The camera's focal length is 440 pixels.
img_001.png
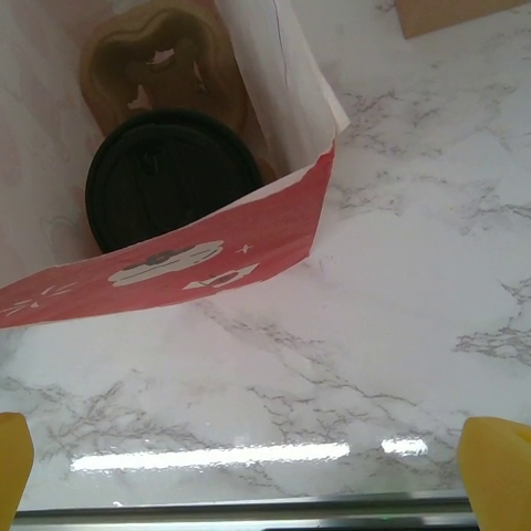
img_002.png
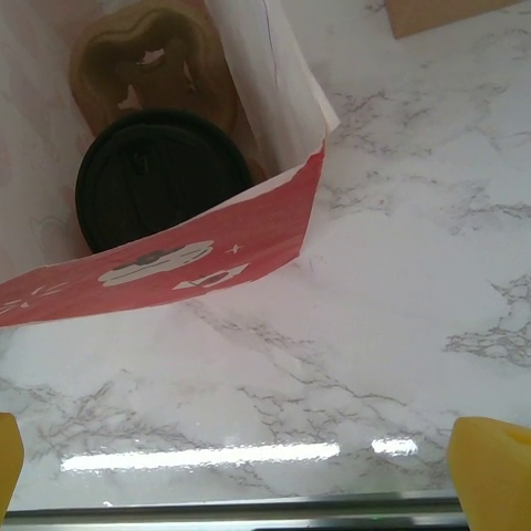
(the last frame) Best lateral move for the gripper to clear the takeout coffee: right.
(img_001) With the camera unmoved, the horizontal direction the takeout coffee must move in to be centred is right.
